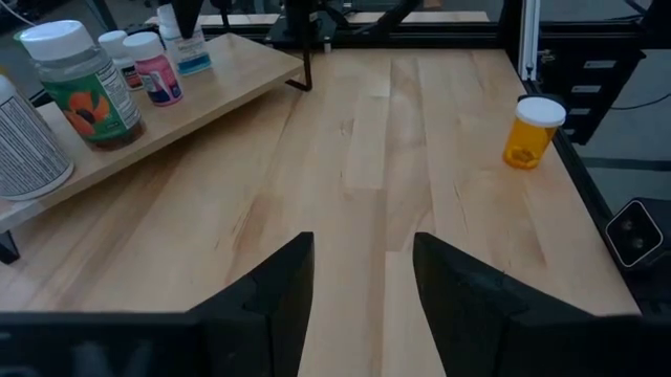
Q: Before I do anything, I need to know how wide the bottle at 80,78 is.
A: about 0.060 meters
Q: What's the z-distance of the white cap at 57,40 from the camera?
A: about 0.283 meters
